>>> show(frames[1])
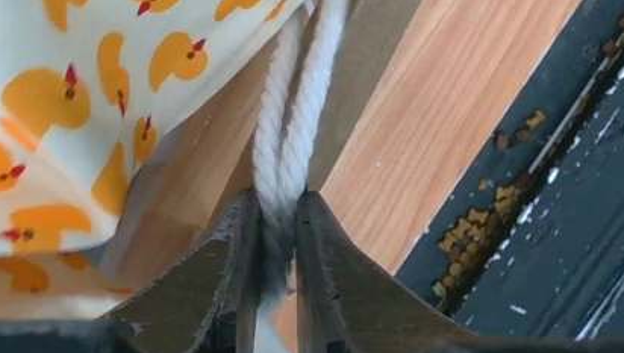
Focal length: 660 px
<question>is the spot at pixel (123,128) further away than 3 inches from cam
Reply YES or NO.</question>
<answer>YES</answer>
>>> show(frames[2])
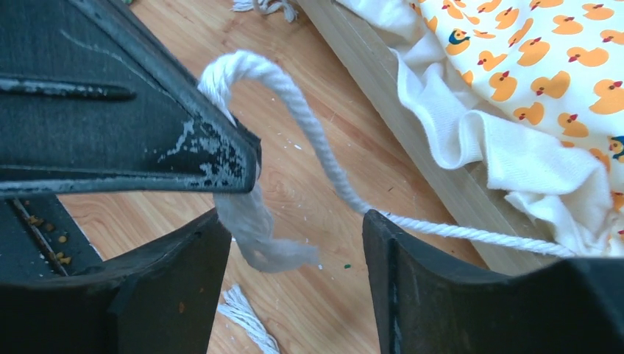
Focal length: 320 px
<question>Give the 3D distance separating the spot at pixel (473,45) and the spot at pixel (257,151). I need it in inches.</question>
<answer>6.6</answer>
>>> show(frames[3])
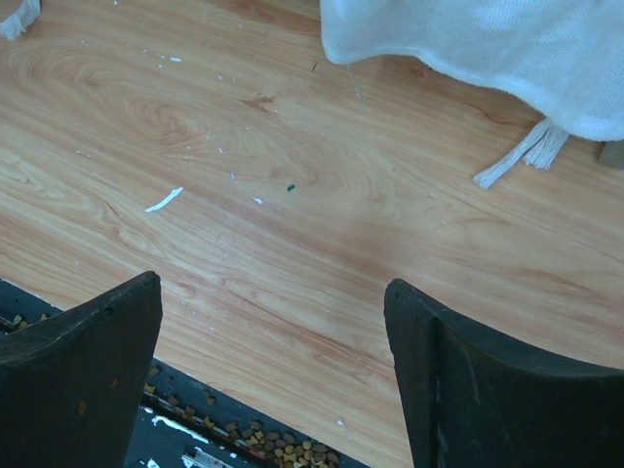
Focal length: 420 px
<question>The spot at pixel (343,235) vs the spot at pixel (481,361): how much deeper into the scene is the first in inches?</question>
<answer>8.6</answer>
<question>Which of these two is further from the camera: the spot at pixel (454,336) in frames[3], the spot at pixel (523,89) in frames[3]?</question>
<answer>spot at pixel (523,89) in frames[3]</answer>
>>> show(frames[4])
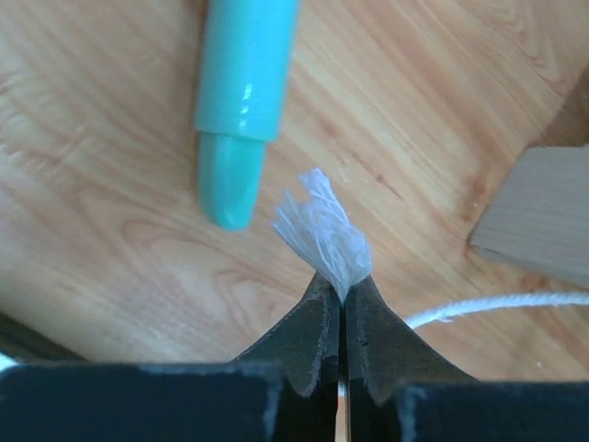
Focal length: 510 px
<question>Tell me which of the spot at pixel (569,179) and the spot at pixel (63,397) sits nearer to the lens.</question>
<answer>spot at pixel (63,397)</answer>
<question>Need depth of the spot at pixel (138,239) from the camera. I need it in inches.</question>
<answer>7.9</answer>
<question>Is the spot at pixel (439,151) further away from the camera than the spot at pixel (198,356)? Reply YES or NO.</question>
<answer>YES</answer>
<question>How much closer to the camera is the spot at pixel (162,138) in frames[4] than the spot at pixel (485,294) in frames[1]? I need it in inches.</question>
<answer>5.6</answer>
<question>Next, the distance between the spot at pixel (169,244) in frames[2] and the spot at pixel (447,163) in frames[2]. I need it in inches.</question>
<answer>5.7</answer>
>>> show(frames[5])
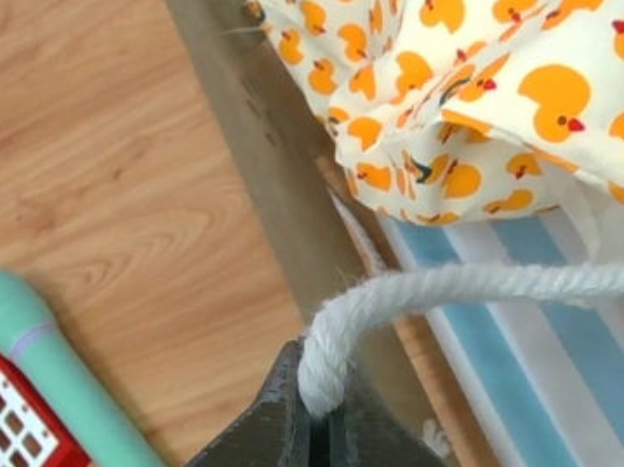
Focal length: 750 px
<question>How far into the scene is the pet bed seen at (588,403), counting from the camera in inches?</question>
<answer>11.7</answer>
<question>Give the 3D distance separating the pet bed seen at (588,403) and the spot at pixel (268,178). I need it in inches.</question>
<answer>6.3</answer>
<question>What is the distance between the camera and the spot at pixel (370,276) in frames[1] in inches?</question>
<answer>3.8</answer>
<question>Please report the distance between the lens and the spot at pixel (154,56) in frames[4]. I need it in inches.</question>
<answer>7.6</answer>
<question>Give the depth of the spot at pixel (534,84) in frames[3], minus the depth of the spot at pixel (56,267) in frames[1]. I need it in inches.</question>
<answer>2.0</answer>
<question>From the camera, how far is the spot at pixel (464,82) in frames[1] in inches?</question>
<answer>12.1</answer>
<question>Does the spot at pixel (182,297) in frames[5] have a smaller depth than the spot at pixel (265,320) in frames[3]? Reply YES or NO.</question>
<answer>NO</answer>
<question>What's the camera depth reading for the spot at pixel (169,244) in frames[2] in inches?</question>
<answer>3.8</answer>
